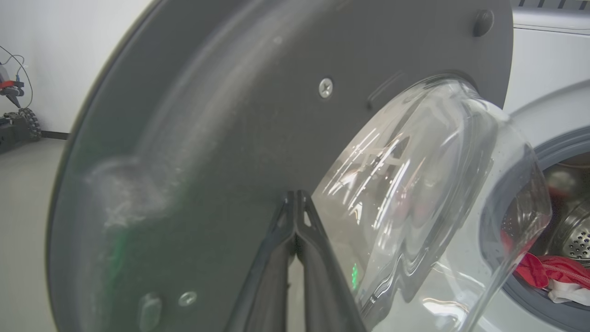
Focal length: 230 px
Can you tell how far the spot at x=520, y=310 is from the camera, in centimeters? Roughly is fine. 39 cm.
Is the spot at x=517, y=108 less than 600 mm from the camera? Yes.
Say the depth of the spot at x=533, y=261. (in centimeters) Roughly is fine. 41 cm.
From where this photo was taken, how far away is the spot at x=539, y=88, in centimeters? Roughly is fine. 31 cm.
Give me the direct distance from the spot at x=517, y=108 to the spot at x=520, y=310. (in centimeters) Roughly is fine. 36 cm.
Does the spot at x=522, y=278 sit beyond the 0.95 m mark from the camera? No.
